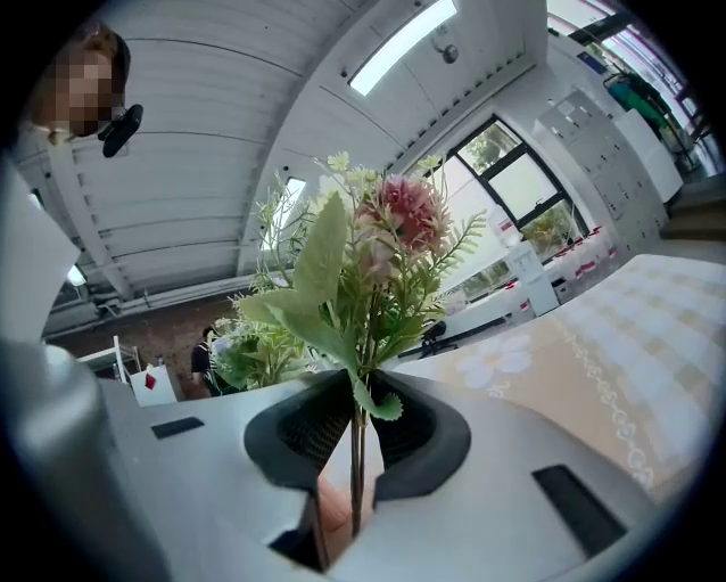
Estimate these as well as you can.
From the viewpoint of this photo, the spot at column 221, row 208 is 163 centimetres away.
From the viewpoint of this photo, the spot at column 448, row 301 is 266 centimetres away.
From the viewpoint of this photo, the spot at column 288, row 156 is 153 centimetres away.
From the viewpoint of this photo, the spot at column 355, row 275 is 11 centimetres away.
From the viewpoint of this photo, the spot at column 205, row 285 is 215 centimetres away.
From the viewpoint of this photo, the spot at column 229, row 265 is 262 centimetres away.
